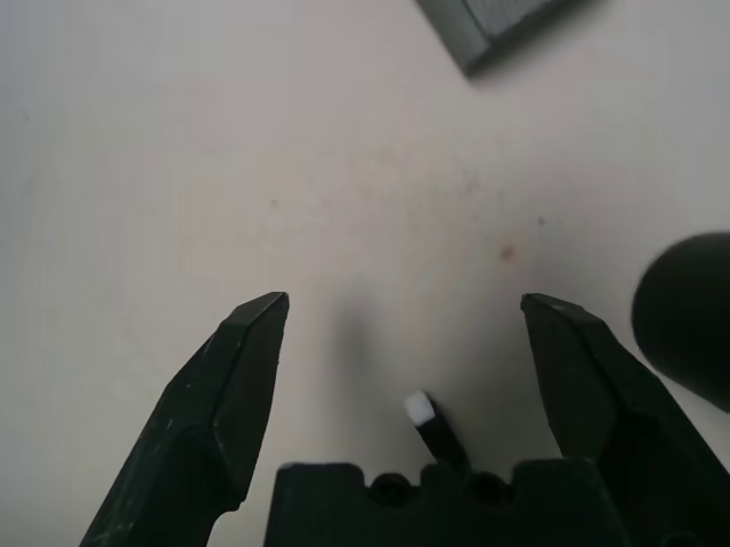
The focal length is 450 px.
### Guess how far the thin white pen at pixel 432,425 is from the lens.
roughly 17.1cm

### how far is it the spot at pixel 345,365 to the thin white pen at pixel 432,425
roughly 4.1cm

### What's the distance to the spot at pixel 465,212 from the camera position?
roughly 16.4cm

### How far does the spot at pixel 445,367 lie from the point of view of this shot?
roughly 17.0cm

